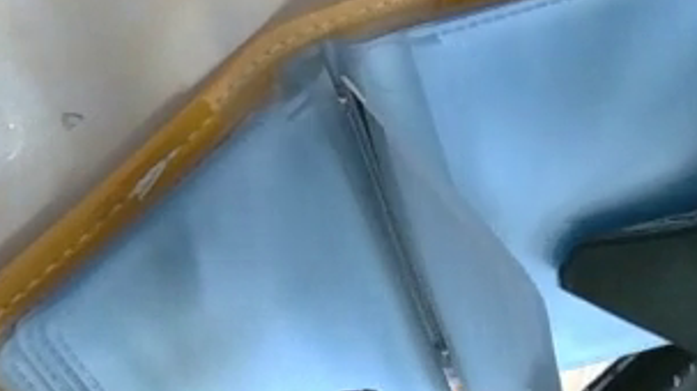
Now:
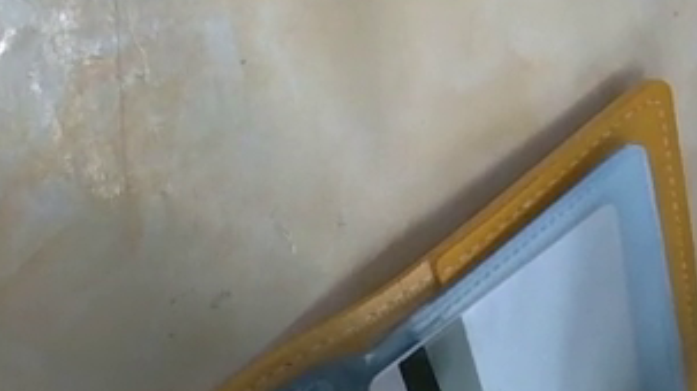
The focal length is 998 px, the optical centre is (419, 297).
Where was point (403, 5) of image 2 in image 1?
out of view
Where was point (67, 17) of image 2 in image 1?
out of view
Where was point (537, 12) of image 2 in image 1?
out of view
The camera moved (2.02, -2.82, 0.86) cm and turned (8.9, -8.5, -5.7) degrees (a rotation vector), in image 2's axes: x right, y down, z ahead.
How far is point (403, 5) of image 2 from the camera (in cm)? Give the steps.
Match in image 1: out of view, so can't triangulate
Depth ≈ 14.1 cm
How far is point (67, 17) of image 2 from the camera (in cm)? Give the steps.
Match in image 1: out of view, so can't triangulate
Depth ≈ 11.2 cm
